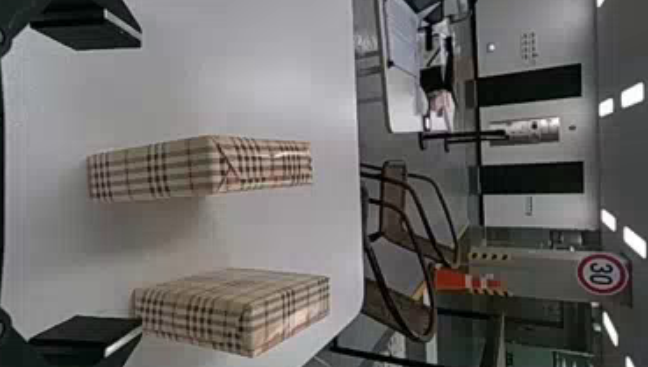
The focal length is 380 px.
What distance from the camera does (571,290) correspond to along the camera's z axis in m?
6.831

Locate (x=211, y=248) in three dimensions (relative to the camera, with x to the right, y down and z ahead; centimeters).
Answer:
(-9.7, 5.6, 32.9)

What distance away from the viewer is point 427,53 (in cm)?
141.9

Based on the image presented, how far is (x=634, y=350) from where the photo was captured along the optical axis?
584.9 centimetres

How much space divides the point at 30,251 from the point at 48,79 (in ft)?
0.318

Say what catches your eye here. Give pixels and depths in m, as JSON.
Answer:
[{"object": "plaid box", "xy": [201, 171], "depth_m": 0.192}]

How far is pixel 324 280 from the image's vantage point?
0.297 m

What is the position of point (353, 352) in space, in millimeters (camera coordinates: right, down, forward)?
(170, 964, 2179)

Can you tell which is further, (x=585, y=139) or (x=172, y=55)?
(x=585, y=139)

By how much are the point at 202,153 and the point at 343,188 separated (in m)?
0.390

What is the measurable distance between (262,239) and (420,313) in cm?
122.3

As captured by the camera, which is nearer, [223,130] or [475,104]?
[223,130]

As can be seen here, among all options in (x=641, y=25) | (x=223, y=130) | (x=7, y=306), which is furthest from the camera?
(x=641, y=25)

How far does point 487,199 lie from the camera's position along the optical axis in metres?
9.134

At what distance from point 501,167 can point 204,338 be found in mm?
9720

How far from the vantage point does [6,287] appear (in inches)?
7.79

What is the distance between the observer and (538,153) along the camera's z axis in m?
8.618

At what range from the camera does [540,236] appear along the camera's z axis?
863.1 cm
